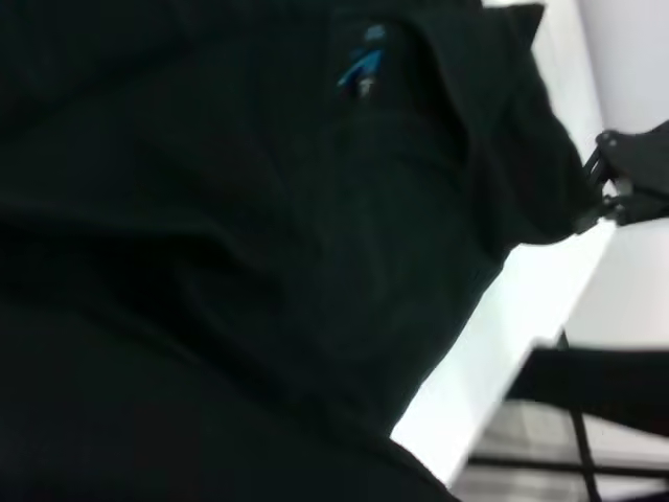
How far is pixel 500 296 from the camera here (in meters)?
0.430

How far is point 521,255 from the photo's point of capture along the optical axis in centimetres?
47.7

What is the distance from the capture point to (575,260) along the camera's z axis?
58.9 cm

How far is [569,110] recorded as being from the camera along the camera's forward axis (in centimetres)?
64.7

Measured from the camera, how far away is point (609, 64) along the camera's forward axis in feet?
2.491

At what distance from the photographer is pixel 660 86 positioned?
74.0 cm

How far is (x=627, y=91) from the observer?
0.760 meters
